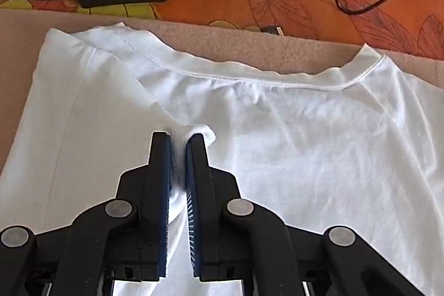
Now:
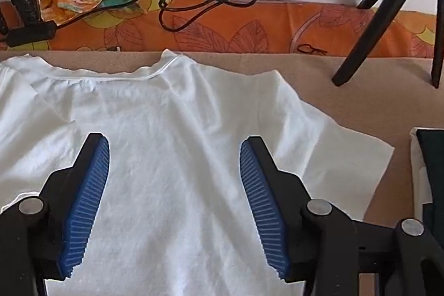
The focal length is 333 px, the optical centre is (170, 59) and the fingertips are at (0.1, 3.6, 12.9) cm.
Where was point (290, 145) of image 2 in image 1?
out of view
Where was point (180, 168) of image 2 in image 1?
[400, 234]
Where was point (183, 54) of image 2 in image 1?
[384, 54]
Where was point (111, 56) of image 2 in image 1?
[273, 42]
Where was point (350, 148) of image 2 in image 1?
out of view
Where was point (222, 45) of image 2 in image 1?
[411, 44]
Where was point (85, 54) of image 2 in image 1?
[227, 34]
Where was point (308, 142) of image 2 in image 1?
out of view
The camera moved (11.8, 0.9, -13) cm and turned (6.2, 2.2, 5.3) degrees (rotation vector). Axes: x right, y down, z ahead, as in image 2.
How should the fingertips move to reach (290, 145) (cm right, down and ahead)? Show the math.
In image 1: out of view, so can't triangulate
Estimated depth ~ 23.7 cm
Right of the camera ~ 9.2 cm
Down from the camera ~ 6.6 cm
Offset = (right, down, depth) - fingertips = (9.2, 6.6, 23.7) - (0.1, 3.6, 12.9) = (9.1, 3.0, 10.8) cm
Between the fingers? no
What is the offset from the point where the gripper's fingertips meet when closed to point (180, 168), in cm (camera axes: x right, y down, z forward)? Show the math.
In image 1: (400, 234)
Lens distortion: too large to triangulate
Estimated depth ~ 24.7 cm
Right of the camera ~ 0.8 cm
Down from the camera ~ 8.5 cm
Offset = (right, down, depth) - fingertips = (0.8, 8.5, 24.7) - (0.1, 3.6, 12.9) = (0.7, 4.9, 11.8) cm
Between the fingers? no
